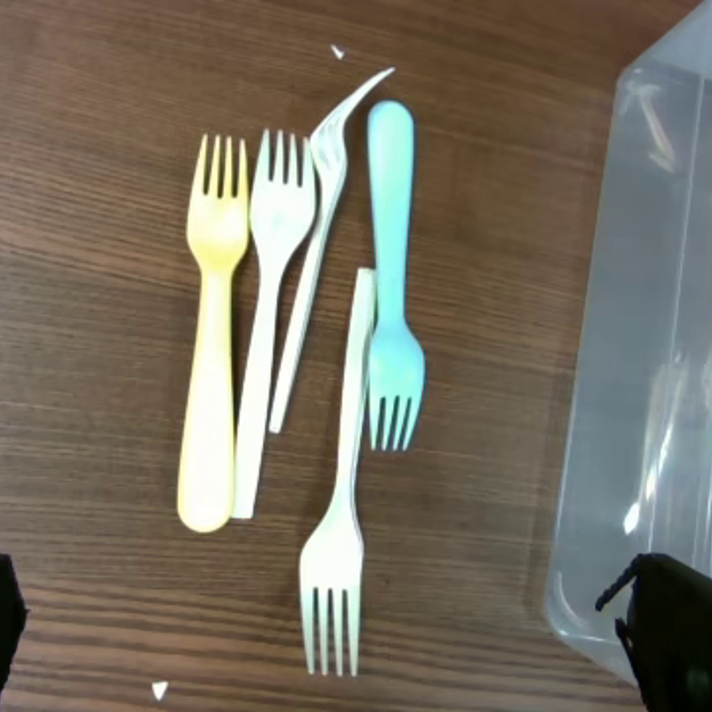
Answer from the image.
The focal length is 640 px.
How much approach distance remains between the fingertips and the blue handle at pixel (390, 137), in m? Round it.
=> It's 0.23m.
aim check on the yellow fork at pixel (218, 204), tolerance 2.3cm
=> no
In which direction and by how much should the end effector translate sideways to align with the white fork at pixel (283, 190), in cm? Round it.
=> About 2cm to the left.
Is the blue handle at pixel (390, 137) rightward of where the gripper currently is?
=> yes
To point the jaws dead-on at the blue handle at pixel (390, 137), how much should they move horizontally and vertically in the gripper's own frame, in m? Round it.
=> You'd move 0.03m to the right and 0.03m up.
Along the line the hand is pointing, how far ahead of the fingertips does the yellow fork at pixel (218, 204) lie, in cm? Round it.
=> 20cm or so.
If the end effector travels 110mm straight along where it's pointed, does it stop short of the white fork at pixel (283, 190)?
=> yes
